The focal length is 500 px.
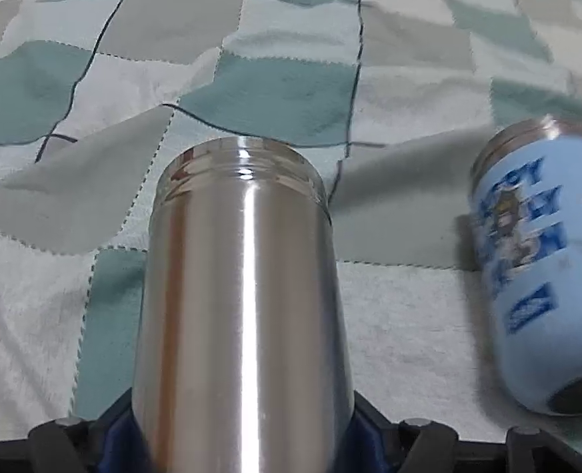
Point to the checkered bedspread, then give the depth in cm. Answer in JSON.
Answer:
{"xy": [48, 99], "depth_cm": 28.8}

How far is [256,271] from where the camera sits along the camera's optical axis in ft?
0.41

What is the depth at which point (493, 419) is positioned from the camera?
0.618 ft

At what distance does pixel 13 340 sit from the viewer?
0.560ft

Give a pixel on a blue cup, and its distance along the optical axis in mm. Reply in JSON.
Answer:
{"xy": [558, 279], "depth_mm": 163}

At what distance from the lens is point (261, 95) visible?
298mm

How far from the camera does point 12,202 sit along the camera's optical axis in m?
0.21

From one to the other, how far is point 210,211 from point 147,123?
0.15 metres

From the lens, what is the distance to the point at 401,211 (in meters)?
0.26

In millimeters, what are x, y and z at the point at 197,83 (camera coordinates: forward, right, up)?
(304, -58, 98)

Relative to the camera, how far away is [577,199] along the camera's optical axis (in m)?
0.17

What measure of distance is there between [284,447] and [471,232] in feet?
0.62

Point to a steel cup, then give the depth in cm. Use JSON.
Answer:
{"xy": [241, 339], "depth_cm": 11.4}

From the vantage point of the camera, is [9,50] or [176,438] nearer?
[176,438]

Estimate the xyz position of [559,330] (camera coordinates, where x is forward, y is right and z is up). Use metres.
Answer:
(0.156, 0.096, -0.031)

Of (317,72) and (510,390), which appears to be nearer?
(510,390)

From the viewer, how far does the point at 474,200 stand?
232 mm

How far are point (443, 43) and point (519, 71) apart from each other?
7.0 centimetres

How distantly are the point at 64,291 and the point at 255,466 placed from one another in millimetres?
136
